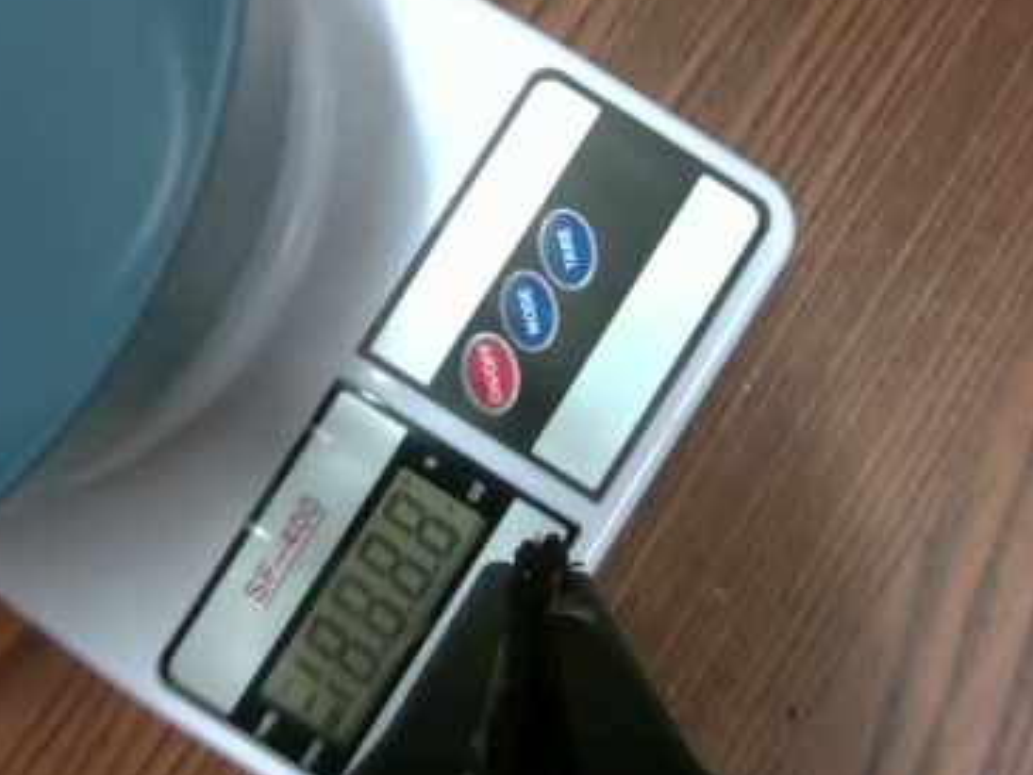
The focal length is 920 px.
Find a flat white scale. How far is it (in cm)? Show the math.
Position in the image: (629, 326)
Edge pixels: (152, 707), (544, 38)
Apparent span = sqrt((544 - 152)^2 + (707 - 38)^2) = 775 px
Real span: about 15.2 cm
Distance = focal length * real span / apparent span = 920 * 15.2 / 775 = 18.0 cm
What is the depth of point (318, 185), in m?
0.174
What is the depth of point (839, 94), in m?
0.199
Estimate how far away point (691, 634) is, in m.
0.190
